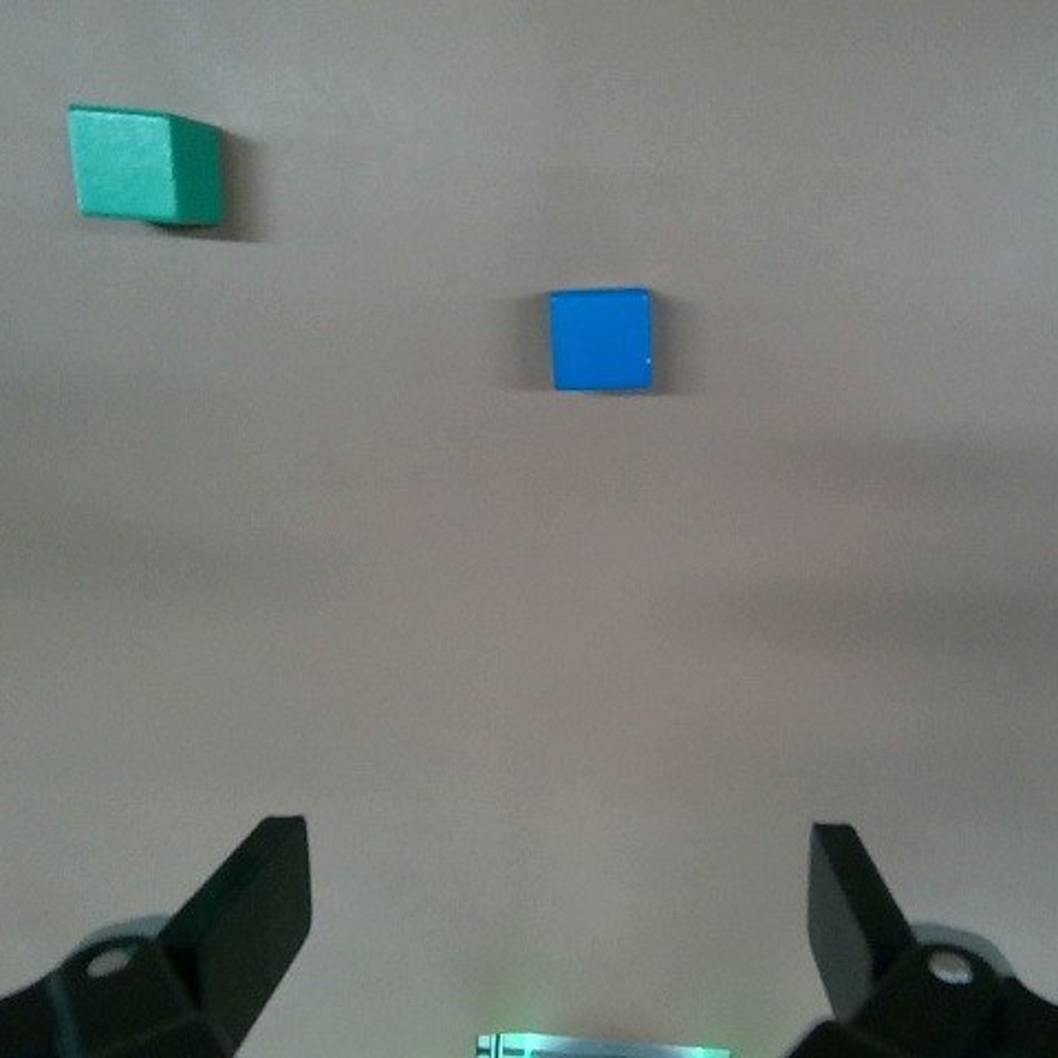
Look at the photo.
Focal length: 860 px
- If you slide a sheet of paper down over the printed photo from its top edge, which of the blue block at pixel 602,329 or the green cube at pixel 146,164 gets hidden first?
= the green cube
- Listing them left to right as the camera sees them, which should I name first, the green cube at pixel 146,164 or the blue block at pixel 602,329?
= the green cube
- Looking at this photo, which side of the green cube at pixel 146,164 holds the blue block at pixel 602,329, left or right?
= right
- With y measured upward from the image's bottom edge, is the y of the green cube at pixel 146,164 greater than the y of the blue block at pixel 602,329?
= yes
